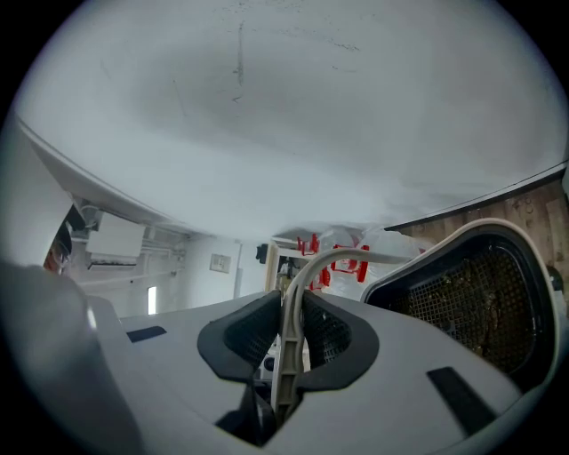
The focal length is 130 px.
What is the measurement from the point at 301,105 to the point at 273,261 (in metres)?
0.883

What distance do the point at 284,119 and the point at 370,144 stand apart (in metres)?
0.188

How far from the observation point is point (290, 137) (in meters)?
0.276

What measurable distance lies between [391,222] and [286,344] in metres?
0.748

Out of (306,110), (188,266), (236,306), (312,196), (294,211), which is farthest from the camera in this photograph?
(188,266)

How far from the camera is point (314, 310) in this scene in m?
0.084

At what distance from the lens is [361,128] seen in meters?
0.210

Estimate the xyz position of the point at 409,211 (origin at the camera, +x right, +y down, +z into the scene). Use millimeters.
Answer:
(502, -49, 453)

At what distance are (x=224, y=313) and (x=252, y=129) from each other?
341 millimetres

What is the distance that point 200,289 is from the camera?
271.6 cm

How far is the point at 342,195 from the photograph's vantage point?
0.470 m

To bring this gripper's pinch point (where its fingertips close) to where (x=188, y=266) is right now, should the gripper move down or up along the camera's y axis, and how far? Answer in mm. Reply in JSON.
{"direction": "down", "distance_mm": 1041}

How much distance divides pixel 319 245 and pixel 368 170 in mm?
623

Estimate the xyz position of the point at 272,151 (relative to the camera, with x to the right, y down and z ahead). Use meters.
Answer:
(-0.046, -0.192, 0.334)

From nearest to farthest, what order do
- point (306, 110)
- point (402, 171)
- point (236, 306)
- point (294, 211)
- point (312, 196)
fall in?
point (236, 306) → point (306, 110) → point (402, 171) → point (312, 196) → point (294, 211)

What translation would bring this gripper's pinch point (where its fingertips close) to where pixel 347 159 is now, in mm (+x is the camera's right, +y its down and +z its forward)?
(151, -212, 198)

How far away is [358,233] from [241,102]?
913mm

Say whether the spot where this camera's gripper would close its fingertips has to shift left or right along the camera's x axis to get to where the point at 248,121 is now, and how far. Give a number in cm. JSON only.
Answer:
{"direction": "left", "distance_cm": 8.4}

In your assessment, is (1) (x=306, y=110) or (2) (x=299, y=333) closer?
(2) (x=299, y=333)

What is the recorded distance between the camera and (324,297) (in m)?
0.092

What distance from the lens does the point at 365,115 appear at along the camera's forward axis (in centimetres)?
18.2

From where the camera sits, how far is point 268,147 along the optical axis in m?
0.324

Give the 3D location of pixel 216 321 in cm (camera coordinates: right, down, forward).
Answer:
(-3.8, 5.2, 5.6)

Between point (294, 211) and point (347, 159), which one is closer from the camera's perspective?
point (347, 159)

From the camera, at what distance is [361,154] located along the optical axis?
274mm

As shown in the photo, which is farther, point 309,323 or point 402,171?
point 402,171

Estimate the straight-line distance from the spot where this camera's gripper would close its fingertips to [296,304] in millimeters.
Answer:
20
